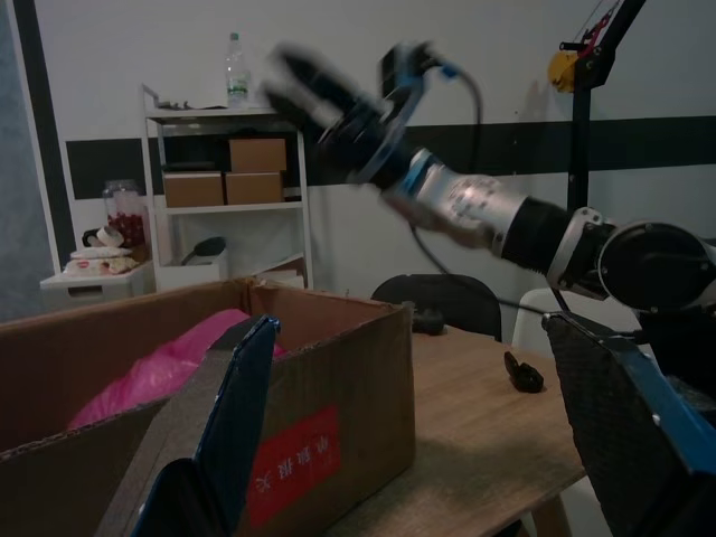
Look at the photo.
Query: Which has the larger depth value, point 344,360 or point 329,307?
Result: point 329,307
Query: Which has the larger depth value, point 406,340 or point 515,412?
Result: point 515,412
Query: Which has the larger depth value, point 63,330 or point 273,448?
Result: point 63,330
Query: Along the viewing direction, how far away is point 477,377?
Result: 655 millimeters
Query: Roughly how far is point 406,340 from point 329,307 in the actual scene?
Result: 98 millimeters
